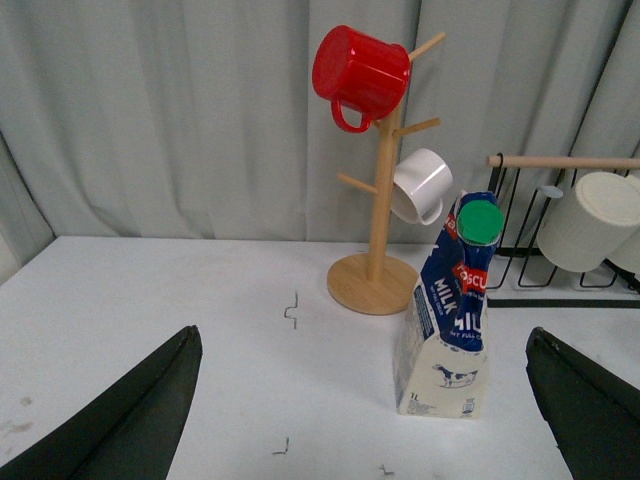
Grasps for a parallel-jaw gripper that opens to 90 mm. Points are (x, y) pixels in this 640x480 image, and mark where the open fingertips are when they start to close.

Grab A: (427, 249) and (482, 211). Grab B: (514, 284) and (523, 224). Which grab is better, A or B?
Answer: A

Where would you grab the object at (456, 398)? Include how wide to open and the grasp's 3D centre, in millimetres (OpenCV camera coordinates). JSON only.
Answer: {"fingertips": [[431, 241], [505, 228]], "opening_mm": 66, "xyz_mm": [112, -9, 301]}

